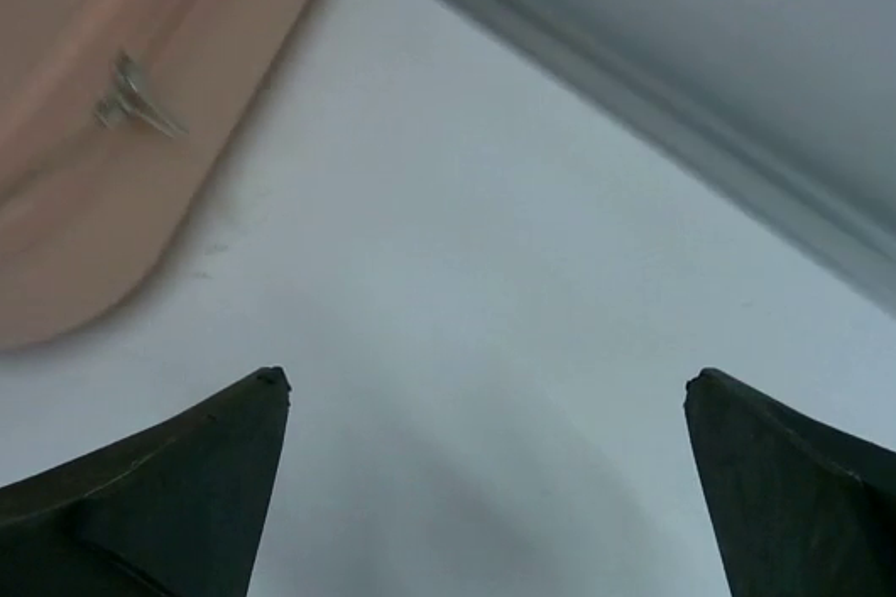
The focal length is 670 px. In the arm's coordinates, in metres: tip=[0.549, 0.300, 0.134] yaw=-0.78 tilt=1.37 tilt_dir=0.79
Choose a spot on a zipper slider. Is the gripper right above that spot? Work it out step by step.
Zipper slider: pixel (132, 100)
Spot straight below the gripper: (501, 513)
Offset right in the image ≈ -0.134 m
Offset up in the image ≈ 0.128 m
Image right, in the arm's axes = (cos(yaw), sin(yaw)) = (cos(-0.78), sin(-0.78)) = (0.711, -0.703)
Image up, in the arm's axes = (-sin(yaw), cos(yaw)) = (0.703, 0.711)
Move = offset right × image right + offset up × image up = -0.134 × (0.711, -0.703) + 0.128 × (0.703, 0.711) = (-0.005, 0.185) m
Target = tip + move = (0.549, 0.300) + (-0.005, 0.185) = (0.544, 0.485) m
Length of the move = √((-0.005)² + 0.185²) = 0.185 m
Lined up (within 0.02 m)? 0.185 ≥ 0.02, so no
